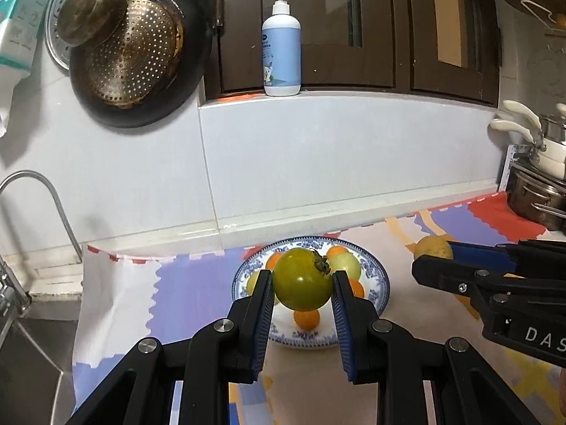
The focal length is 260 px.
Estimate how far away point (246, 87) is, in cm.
39.2
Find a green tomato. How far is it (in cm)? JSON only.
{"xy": [300, 279], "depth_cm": 10.5}
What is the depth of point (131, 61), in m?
0.23
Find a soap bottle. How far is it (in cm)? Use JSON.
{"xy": [281, 50], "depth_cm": 32.3}
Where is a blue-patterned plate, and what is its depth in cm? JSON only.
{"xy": [378, 268], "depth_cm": 36.3}
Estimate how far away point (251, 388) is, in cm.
21.8
